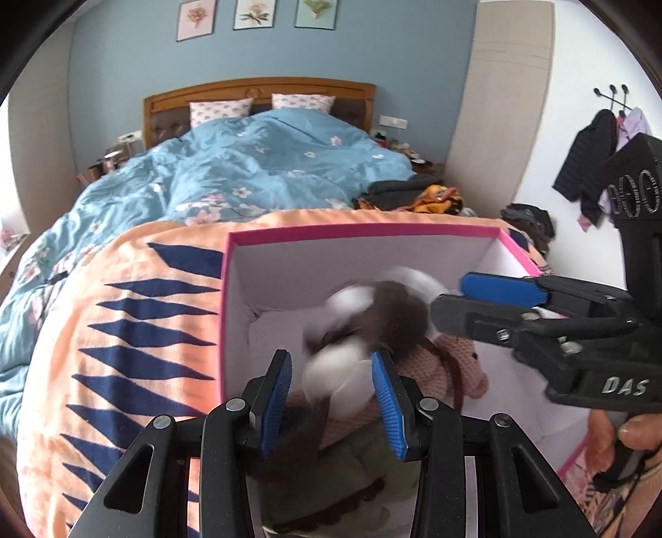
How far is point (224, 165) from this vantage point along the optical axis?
2.497 feet

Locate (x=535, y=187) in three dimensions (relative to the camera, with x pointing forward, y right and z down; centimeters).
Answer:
(118.1, 133.9, -68.9)

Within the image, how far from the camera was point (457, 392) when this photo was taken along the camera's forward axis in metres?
0.172

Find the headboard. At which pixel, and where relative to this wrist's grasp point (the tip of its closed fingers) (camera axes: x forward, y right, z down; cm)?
[256,89], offset (117.8, -53.5, -145.5)

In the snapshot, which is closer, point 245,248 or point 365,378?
point 365,378

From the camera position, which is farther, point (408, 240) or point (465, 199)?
point (465, 199)

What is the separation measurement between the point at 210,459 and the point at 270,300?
0.200 m

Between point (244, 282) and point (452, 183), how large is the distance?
2.326 m

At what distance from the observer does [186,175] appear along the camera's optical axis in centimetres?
71.8

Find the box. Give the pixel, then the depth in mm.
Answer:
(364, 231), 212 mm

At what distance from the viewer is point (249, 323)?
0.242 meters

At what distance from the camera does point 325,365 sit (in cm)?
11.4

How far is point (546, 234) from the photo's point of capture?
1.090 m

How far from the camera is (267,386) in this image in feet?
0.287

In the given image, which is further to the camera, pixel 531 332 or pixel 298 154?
pixel 298 154

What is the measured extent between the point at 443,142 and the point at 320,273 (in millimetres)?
2327

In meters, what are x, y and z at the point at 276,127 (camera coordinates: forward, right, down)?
(1.195, -0.316, -0.924)

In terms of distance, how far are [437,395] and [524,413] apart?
150 mm

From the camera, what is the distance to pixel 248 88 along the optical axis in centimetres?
129.4
